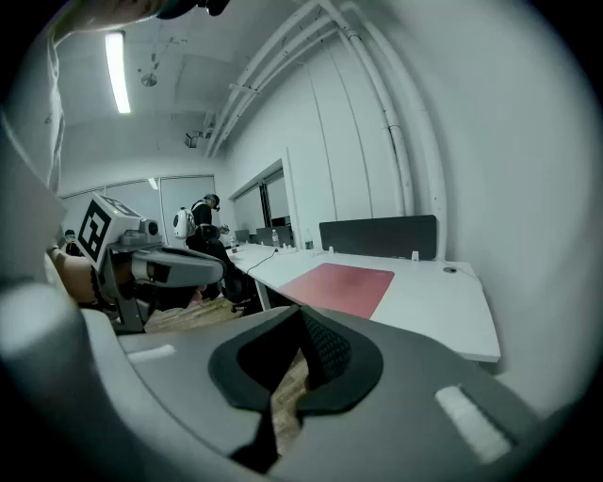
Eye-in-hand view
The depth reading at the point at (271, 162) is 1.59 m.
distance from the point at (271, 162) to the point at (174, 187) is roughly 2.25 m
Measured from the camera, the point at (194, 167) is 2.41 m away.
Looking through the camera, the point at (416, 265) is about 0.61 m away.
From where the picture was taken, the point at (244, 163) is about 2.11 m away.
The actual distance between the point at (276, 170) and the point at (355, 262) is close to 1.56 m.
